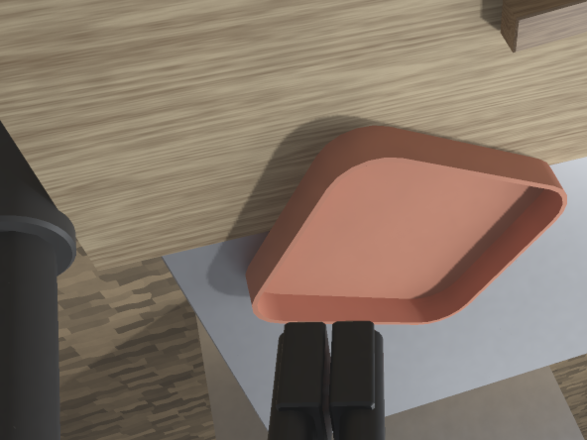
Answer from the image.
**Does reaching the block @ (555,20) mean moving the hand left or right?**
right

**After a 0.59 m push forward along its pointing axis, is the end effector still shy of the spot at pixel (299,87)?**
No.

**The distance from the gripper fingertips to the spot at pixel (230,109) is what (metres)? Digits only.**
0.378

